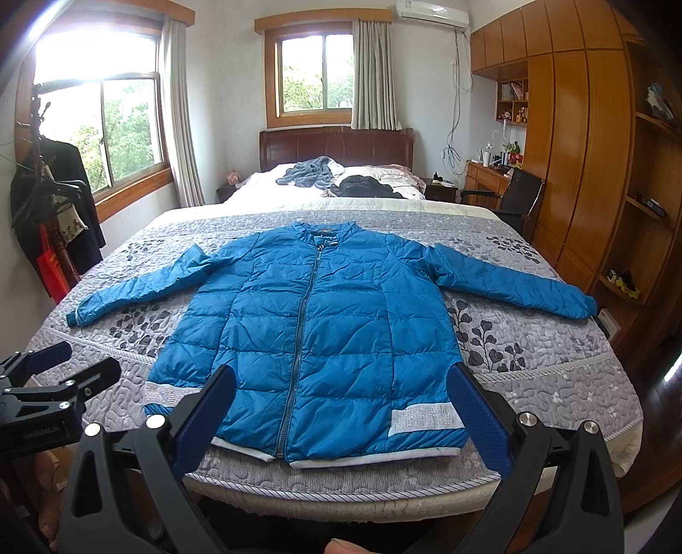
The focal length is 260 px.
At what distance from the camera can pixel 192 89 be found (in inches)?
66.22

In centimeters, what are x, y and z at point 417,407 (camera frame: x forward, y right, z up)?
(25.8, 8.3, -12.9)

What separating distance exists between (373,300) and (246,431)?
25.6 centimetres

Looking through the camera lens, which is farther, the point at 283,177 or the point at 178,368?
the point at 283,177

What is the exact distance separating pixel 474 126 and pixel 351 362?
10.821 feet

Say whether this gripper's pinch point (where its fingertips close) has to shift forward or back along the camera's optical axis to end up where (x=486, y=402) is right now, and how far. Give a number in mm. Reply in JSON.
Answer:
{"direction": "back", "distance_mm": 49}

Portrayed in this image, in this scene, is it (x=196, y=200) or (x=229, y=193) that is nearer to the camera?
(x=196, y=200)

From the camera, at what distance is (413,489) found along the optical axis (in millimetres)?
197

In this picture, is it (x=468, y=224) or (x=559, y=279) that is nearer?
(x=559, y=279)

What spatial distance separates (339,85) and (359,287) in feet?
9.847

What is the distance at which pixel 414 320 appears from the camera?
0.358 meters

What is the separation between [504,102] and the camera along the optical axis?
78.36 inches

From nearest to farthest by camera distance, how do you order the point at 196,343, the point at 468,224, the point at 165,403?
the point at 165,403 → the point at 196,343 → the point at 468,224

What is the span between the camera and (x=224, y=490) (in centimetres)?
18.7

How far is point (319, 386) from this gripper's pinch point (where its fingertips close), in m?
0.168

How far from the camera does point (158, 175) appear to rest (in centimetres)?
166.2

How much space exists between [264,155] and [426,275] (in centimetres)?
294.3

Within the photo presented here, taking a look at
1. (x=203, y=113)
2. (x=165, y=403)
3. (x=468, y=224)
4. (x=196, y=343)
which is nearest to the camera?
(x=165, y=403)

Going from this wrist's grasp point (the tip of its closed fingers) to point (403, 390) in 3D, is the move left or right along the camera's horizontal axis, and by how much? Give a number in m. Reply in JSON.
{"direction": "right", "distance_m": 0.070}

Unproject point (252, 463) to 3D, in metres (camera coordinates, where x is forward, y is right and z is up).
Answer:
(0.218, -0.093, -0.183)

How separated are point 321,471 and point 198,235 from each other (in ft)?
2.270

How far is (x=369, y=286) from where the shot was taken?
0.426 m

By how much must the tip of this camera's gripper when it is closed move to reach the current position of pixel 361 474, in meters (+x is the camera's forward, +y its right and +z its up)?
(0.084, 0.019, -0.150)

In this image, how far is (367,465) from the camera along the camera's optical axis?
0.727 feet

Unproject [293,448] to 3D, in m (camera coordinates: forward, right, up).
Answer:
(0.225, -0.049, -0.161)

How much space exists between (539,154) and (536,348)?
6.049ft

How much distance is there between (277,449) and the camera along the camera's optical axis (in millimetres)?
227
